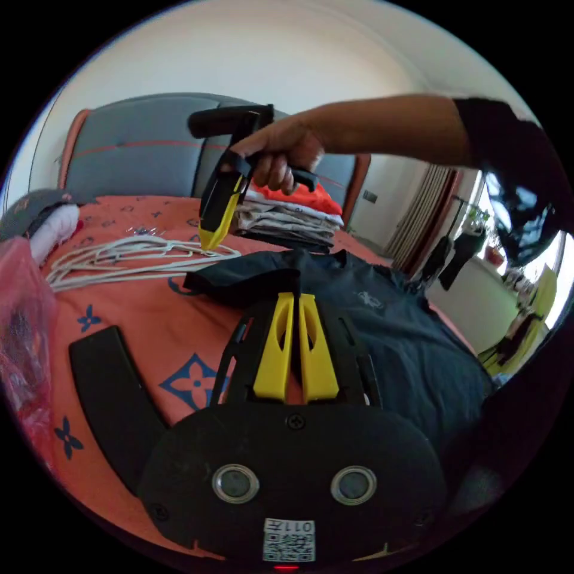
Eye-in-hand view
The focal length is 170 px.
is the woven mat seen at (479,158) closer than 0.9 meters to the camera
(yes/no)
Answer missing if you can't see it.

missing

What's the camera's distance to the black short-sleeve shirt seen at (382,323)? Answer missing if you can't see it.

0.467 meters

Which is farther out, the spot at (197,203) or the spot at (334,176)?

the spot at (334,176)

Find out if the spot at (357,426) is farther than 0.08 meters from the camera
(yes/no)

no

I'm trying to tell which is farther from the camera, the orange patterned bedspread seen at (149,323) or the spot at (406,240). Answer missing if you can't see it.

the spot at (406,240)

